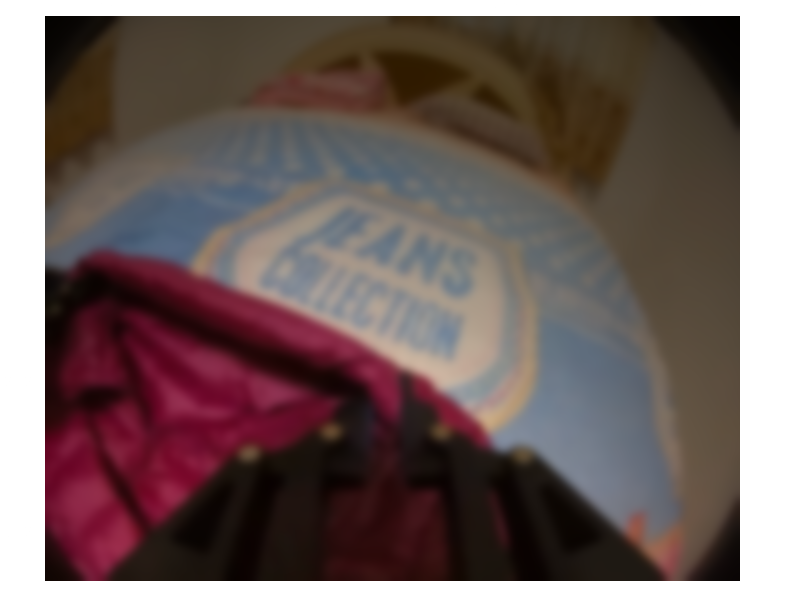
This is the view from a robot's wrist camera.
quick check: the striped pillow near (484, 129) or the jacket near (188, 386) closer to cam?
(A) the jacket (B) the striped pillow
(A)

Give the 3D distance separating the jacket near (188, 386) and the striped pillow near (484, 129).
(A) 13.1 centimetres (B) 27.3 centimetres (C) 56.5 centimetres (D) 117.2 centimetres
(D)

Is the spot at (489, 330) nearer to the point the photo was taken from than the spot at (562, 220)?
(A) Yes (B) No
(A)

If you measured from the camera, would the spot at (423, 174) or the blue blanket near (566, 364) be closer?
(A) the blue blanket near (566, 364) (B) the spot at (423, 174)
(A)

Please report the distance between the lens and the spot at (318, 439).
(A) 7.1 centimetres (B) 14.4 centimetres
(A)

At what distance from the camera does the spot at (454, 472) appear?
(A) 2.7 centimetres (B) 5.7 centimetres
(B)

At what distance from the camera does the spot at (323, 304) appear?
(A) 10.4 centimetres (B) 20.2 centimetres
(B)

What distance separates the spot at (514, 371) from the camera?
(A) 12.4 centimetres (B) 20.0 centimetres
(B)

